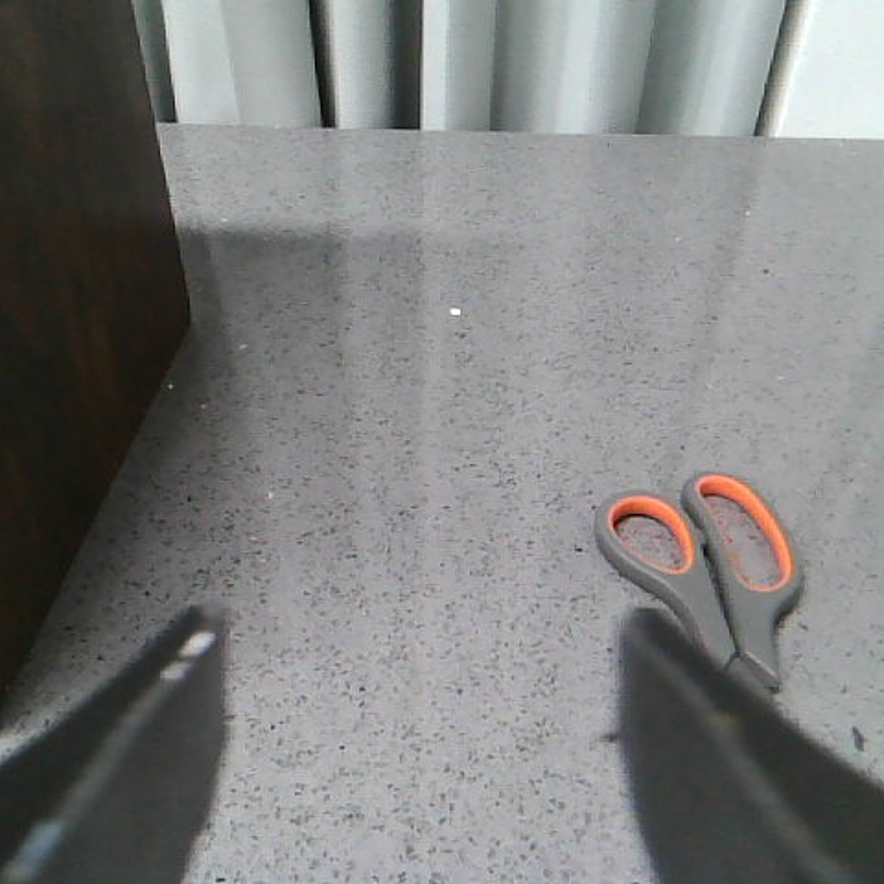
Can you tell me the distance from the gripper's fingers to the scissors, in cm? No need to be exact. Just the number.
25

